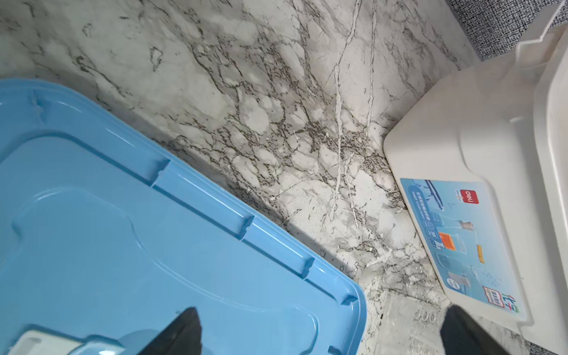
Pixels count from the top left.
Input: Checking: how far is pixel x=199, y=36 from my camera right now?
Output: approximately 222 mm
Input: Report the depth difference of pixel x=337, y=98 with respect to pixel x=99, y=288.
Output: approximately 102 mm
Input: Which lies at a shorter distance from the camera: pixel x=176, y=170 or pixel x=450, y=41?
Output: pixel x=176, y=170
Input: Estimate the camera's range to pixel x=180, y=159.
Output: approximately 199 mm
Input: Pixel x=212, y=352 — depth?
Output: approximately 224 mm
